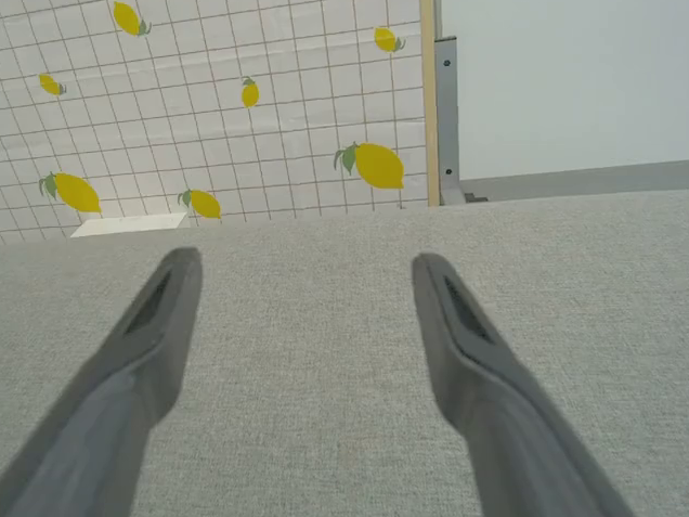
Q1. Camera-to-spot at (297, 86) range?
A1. 85.4 centimeters.

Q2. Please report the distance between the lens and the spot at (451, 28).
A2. Roughly 95.6 centimeters from the viewpoint.

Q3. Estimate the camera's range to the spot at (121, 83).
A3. 86.3 centimeters or so.

